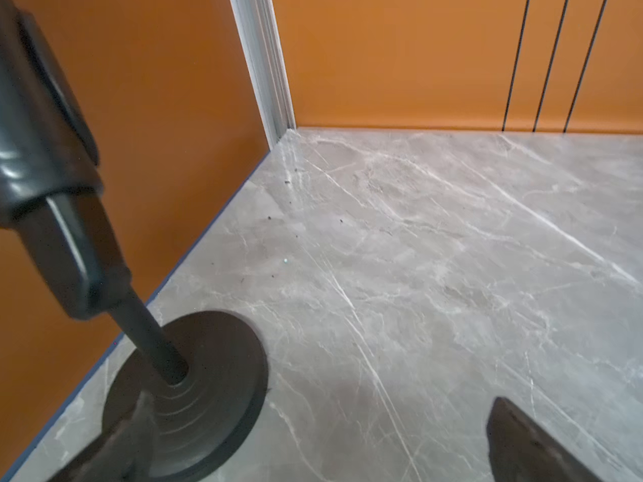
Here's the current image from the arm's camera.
The point at x=514, y=178 appears at a camera distance of 36.5 centimeters.
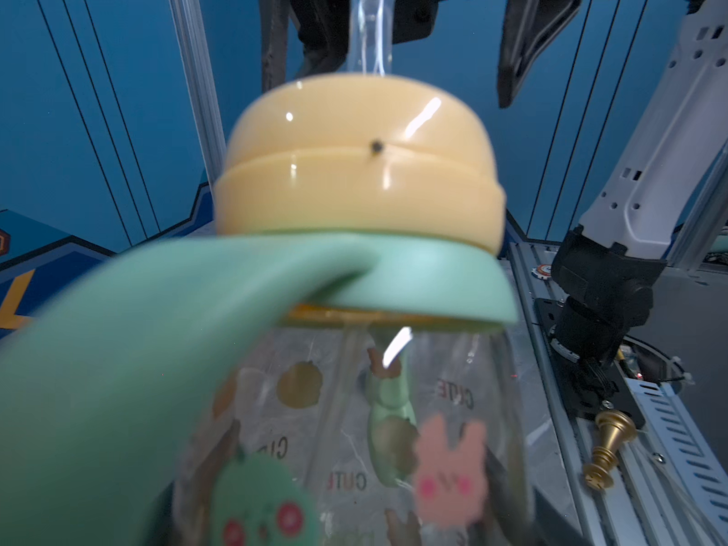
The point at x=606, y=294 appears at a camera distance of 33.4 centimeters.
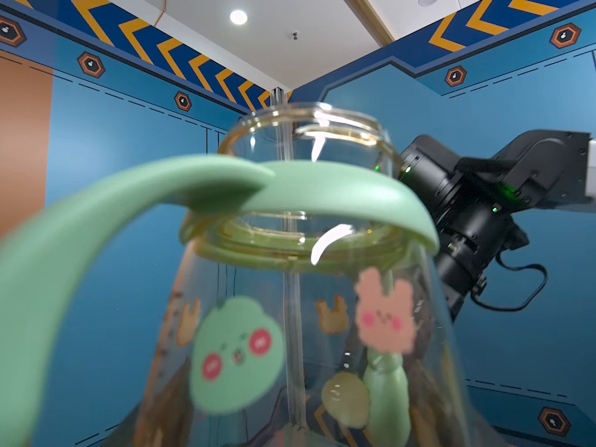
The point at x=138, y=421 appears at a camera distance of 6.9 centimeters.
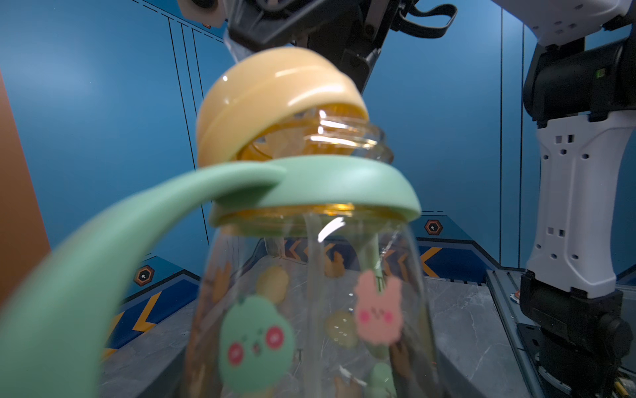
The point at x=152, y=273 appears at a camera distance of 57.2 centimeters.
